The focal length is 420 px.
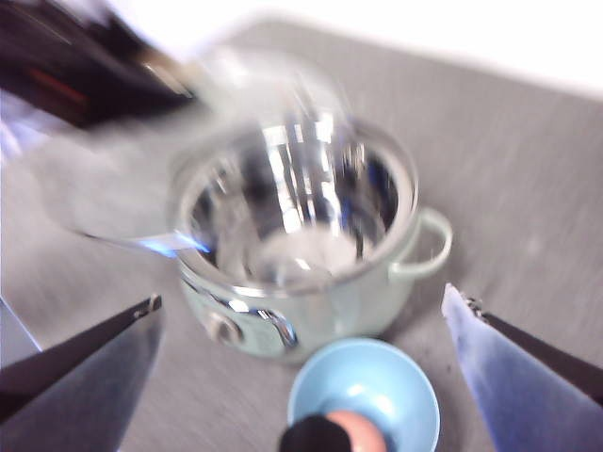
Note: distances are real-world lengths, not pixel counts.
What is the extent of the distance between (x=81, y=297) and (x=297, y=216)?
276 mm

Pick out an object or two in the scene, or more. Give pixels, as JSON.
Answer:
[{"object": "egg", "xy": [350, 427]}]

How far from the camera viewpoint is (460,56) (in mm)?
772

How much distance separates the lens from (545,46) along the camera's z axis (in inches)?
26.55

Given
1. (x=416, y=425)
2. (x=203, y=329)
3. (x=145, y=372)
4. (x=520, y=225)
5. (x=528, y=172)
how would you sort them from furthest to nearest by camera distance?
(x=528, y=172) → (x=520, y=225) → (x=203, y=329) → (x=416, y=425) → (x=145, y=372)

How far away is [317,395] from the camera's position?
0.376m

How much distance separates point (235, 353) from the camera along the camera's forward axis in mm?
443

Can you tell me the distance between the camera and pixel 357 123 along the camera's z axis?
1.446 feet

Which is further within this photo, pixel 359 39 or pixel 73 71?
pixel 359 39

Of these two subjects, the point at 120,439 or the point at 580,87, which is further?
the point at 580,87

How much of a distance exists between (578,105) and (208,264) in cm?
60.4

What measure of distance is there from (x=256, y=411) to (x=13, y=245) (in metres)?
0.424

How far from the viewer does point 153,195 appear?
0.621 meters

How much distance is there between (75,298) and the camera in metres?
0.511

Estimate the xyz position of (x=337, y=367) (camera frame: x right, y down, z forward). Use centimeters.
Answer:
(2.6, 12.9, 38.4)

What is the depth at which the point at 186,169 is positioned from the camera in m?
0.441

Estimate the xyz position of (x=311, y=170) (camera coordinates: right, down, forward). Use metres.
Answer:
(0.003, -0.061, 0.480)

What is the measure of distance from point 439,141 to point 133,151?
1.589 feet
